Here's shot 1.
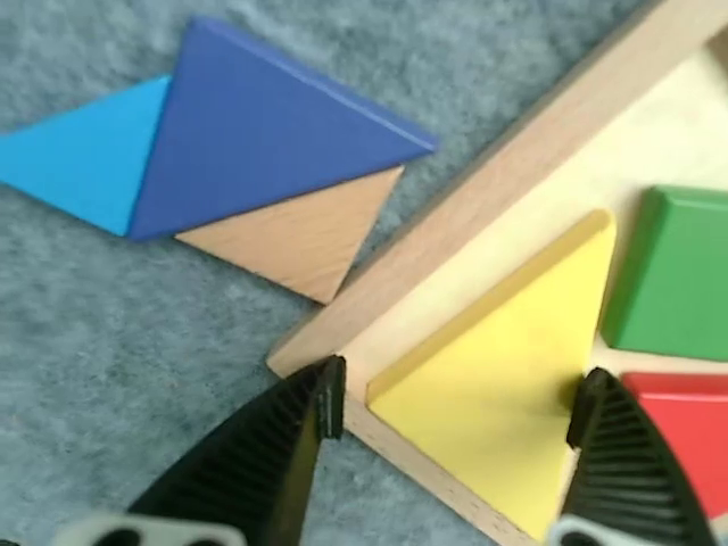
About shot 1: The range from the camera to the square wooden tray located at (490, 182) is 0.096 metres.
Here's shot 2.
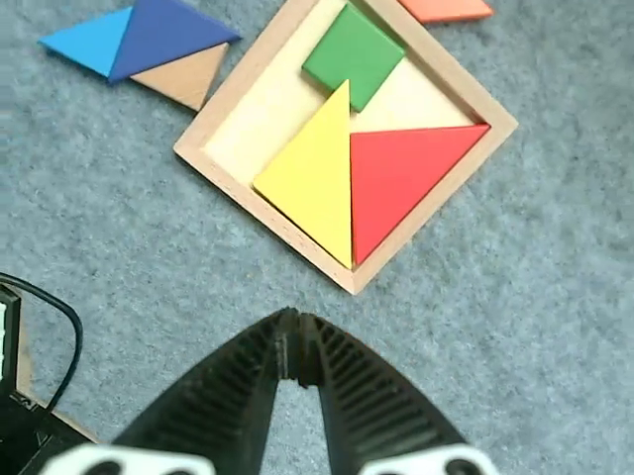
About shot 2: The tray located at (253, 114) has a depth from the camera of 0.220 metres.
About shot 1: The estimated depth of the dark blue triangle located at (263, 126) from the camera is 0.091 metres.
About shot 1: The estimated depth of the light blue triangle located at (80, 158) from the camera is 0.095 metres.
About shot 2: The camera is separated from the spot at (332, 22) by 0.210 metres.
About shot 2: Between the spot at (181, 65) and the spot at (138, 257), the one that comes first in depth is the spot at (181, 65).
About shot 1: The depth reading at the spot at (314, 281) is 0.107 metres.
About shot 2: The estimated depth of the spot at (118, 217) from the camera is 0.233 metres.
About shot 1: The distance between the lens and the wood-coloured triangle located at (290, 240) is 0.103 metres.
